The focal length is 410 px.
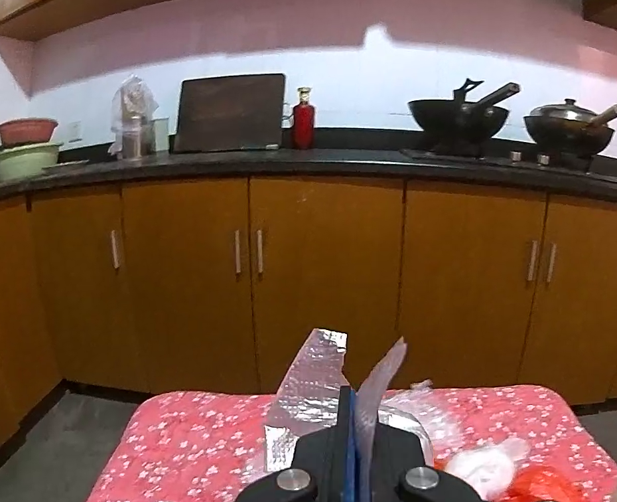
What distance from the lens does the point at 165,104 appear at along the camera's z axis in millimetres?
1520

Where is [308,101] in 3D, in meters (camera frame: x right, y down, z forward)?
(-0.009, -0.559, 1.458)

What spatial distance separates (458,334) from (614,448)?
0.652 m

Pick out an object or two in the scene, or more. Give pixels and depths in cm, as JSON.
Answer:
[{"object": "red floral cloth", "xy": [175, 461], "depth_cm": 36.4}]

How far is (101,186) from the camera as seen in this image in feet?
3.389

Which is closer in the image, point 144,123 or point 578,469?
point 578,469

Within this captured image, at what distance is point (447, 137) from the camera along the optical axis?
1.136 meters

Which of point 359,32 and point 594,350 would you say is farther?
point 359,32

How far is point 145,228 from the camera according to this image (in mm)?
1045

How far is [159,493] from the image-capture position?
320 mm

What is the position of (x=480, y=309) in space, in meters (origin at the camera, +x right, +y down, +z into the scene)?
(0.449, 0.147, 0.995)

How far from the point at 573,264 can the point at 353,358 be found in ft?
2.161

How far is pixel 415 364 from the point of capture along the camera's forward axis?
1.055 m

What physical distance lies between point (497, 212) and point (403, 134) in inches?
24.15

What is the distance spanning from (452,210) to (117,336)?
1019 mm

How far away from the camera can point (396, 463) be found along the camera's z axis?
82 millimetres

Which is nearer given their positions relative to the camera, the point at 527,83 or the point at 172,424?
the point at 172,424

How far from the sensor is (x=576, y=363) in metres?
1.001
